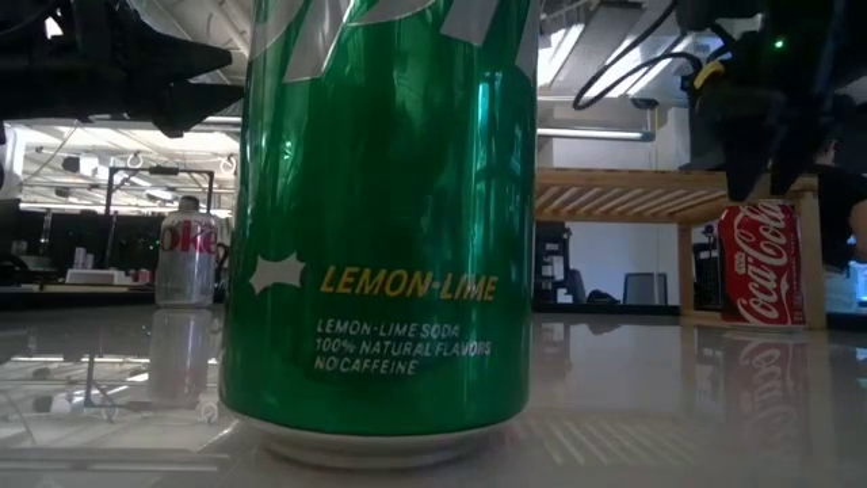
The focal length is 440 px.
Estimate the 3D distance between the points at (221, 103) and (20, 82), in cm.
15.5
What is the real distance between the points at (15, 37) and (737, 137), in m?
0.64
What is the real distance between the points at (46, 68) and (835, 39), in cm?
66.0
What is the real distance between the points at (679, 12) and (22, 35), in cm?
57.8
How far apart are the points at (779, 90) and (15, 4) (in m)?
0.64
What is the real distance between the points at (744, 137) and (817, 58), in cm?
8.0
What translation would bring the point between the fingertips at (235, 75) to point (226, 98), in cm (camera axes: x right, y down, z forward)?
-2.2, 1.3, 3.0
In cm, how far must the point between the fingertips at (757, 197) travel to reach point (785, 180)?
4.1
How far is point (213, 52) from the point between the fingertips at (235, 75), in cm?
4.3
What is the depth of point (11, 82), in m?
0.36
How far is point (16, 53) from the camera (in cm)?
37.1
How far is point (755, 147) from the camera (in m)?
0.38
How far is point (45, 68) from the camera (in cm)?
37.0
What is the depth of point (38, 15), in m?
0.39
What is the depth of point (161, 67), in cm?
36.9
